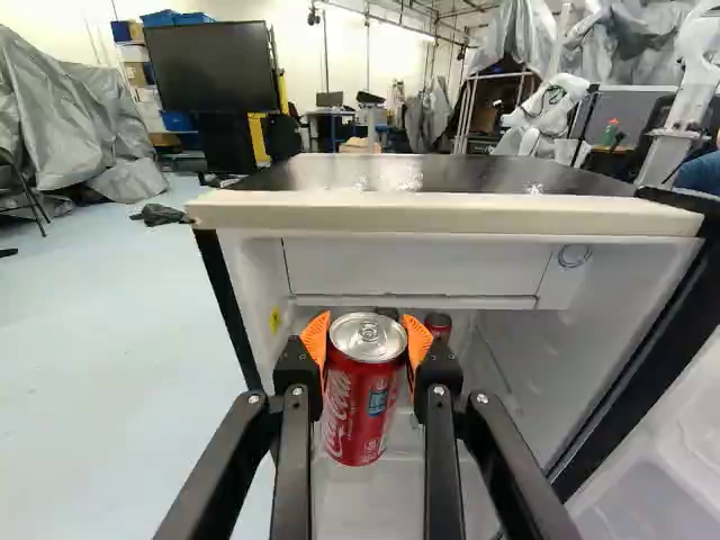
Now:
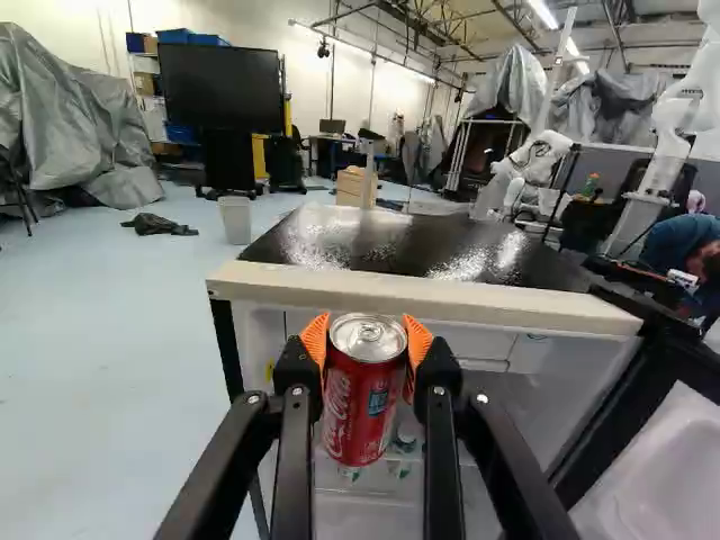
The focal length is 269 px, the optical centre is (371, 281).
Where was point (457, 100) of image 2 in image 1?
[460, 58]
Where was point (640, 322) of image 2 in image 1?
[700, 217]
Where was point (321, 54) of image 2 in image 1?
[311, 21]
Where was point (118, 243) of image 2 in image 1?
[127, 235]
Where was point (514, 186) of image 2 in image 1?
[528, 139]
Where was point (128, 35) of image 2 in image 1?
[113, 24]
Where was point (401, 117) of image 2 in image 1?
[401, 83]
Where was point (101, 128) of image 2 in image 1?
[98, 123]
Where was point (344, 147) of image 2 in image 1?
[344, 121]
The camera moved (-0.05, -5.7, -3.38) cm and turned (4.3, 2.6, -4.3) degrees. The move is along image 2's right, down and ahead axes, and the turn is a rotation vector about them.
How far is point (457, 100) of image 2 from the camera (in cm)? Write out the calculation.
Match in image 1: (460, 58)
Lens distortion: small
Corrected for the turn = (460, 58) rotated by (-4.3, -2.6, 4.3) degrees = (457, 99)
Parallax in y = 99 − 100 = -1 px, too small to triangulate
Depth by eye ≈ 755.3 cm
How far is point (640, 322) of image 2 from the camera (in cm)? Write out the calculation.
Match in image 1: (700, 217)
Lens distortion: too large to triangulate
Depth by eye ≈ 26.6 cm
